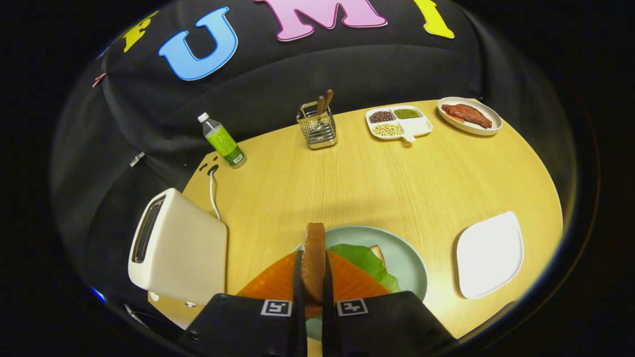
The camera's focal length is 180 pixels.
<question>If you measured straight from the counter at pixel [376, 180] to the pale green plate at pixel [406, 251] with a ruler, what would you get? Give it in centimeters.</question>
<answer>16.5</answer>
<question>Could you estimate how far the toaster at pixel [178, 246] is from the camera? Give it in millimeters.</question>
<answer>180</answer>
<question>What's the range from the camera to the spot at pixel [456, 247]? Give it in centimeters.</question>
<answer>18.0</answer>
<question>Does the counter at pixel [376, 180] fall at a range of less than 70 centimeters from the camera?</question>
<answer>yes</answer>
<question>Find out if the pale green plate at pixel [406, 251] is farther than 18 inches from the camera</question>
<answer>no</answer>
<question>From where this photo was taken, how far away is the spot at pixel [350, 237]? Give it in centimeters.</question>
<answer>23.6</answer>
